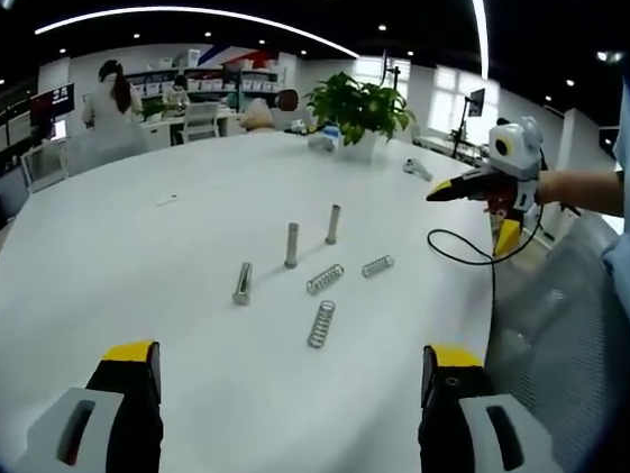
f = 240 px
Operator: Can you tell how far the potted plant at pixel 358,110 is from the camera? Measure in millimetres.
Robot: 722
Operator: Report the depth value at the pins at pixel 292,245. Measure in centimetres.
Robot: 27.6
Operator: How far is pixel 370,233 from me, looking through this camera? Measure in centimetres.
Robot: 39.2
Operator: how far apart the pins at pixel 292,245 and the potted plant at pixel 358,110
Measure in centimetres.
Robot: 65.3
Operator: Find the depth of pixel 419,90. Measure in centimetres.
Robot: 442.8
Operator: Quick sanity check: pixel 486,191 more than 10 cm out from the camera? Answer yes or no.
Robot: Yes.
